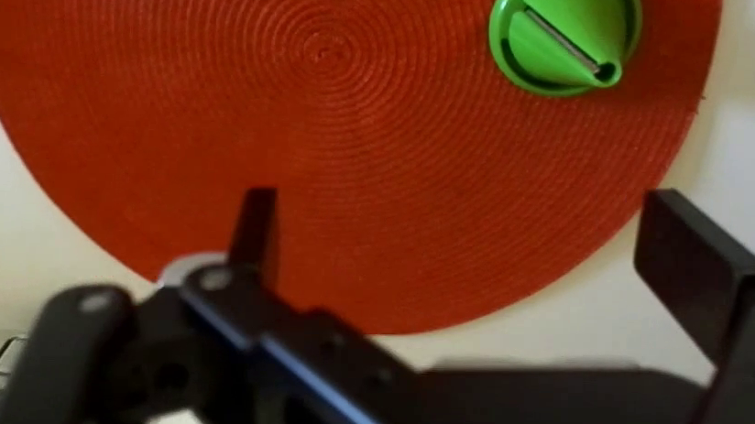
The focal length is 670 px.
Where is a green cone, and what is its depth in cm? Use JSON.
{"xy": [564, 25], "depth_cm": 28.7}
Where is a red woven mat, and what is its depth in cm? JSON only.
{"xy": [297, 146], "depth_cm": 37.0}
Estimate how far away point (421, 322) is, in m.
0.42
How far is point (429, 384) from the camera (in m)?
0.09
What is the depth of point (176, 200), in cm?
39.0
